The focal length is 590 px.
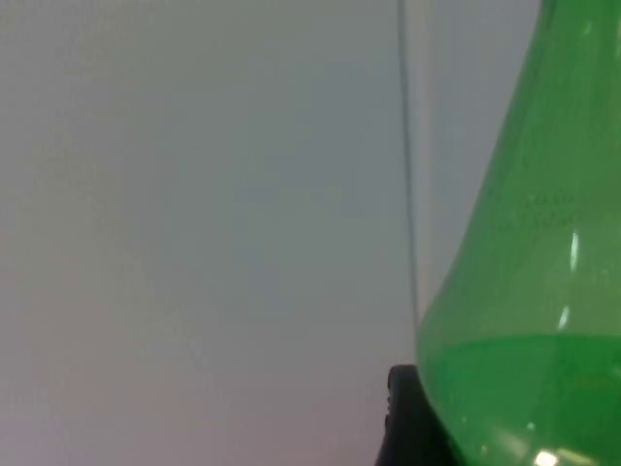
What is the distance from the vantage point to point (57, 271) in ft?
1.074

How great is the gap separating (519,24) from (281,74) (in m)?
0.170

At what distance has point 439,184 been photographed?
1.402 feet

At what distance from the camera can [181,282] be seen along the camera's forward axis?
36.4 centimetres

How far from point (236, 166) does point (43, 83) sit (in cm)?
10.9

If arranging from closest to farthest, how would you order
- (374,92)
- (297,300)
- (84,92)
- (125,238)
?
(84,92), (125,238), (374,92), (297,300)

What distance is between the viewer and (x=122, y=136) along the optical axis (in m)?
0.316

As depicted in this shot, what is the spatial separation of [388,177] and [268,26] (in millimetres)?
130

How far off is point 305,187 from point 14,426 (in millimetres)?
223

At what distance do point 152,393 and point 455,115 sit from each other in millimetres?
273

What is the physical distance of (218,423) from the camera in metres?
0.420

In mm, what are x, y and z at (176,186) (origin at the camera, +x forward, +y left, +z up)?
(339, 79, 32)

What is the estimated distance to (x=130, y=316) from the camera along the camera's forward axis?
35.7cm

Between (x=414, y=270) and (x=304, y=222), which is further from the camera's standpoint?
(x=414, y=270)

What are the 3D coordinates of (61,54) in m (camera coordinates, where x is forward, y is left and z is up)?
(0.291, 0.122, 0.091)

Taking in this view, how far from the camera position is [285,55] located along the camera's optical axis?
1.116ft

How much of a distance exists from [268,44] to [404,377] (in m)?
0.264

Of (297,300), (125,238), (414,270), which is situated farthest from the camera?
(414,270)

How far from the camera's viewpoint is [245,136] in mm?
347

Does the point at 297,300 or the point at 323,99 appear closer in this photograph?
the point at 323,99

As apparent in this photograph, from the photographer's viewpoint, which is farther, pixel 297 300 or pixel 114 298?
pixel 297 300

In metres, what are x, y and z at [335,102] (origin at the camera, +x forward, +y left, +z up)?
(0.364, -0.013, 0.086)

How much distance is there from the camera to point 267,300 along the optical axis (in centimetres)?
39.9
